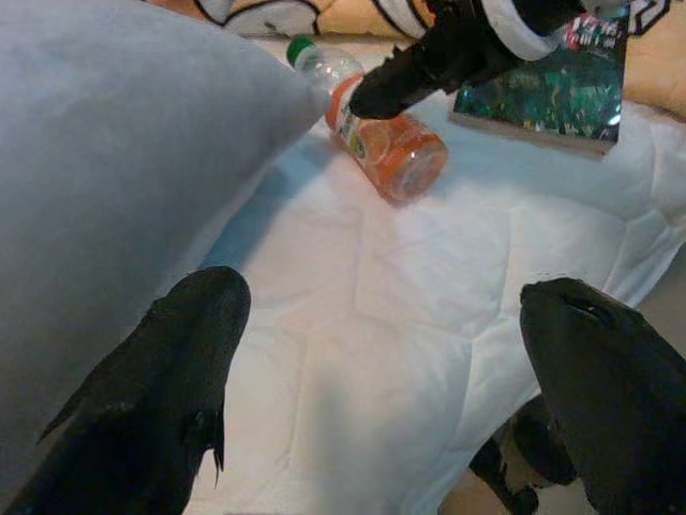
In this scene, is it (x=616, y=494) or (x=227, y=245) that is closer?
(x=616, y=494)

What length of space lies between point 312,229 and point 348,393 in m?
0.12

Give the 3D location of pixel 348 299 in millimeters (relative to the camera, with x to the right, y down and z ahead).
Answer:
(2, 27, 303)

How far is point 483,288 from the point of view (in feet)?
1.05

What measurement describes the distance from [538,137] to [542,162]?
0.077 feet

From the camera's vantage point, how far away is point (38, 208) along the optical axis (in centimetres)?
17.4

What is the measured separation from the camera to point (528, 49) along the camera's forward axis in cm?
20.9

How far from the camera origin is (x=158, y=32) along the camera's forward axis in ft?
0.78

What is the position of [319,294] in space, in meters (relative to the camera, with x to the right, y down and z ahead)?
(-0.018, 0.024, 0.303)

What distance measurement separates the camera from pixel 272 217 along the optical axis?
33.1cm

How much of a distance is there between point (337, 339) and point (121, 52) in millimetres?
200

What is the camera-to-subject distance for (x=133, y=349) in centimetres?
6.7

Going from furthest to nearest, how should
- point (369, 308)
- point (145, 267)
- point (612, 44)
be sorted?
point (612, 44)
point (369, 308)
point (145, 267)

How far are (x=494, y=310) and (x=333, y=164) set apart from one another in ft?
0.55

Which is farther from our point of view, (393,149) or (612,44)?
(612,44)

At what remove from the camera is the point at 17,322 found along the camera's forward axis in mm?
164

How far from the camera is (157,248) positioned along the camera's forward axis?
0.22m

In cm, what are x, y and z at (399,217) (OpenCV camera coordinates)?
(4.0, -3.2, 33.4)

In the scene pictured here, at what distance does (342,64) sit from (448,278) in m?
0.19

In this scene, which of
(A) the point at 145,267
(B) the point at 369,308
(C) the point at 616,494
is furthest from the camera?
(B) the point at 369,308

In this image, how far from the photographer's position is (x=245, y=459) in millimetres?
254

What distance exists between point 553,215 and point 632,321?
0.982 ft

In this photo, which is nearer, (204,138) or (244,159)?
(204,138)
